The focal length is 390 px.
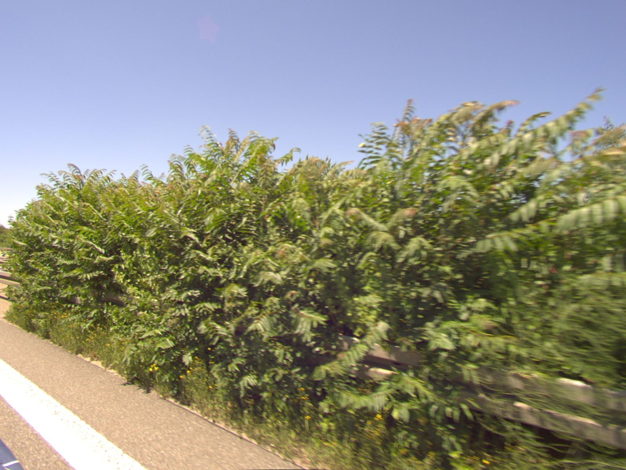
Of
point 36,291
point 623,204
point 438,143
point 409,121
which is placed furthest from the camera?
point 36,291

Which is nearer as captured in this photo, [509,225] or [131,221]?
[509,225]

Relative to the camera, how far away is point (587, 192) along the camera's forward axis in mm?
2169

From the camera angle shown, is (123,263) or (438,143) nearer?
(438,143)

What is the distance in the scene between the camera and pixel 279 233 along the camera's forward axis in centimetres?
417

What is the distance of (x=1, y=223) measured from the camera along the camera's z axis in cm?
678

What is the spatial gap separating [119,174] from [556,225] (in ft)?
22.2

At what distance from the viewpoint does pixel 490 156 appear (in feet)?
8.74

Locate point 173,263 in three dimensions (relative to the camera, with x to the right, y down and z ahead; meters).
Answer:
(-1.80, 0.36, 4.94)

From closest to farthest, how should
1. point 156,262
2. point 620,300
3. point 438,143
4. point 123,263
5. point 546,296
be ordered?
point 620,300
point 546,296
point 438,143
point 156,262
point 123,263

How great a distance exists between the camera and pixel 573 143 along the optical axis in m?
2.24

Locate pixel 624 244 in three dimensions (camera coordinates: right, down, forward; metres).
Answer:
(1.84, 0.06, 2.43)

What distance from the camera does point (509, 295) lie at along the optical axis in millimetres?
2243

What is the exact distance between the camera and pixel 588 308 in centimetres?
208

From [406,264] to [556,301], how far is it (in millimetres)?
1052

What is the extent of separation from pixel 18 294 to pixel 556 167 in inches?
509

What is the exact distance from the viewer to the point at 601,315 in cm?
200

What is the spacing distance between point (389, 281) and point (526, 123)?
1.27 metres

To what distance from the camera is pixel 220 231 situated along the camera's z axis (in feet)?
13.0

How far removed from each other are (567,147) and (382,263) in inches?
55.6

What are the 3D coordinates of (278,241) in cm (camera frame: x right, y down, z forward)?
(-34, 7, 380)

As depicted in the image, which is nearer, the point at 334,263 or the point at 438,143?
the point at 334,263

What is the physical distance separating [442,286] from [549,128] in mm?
1092
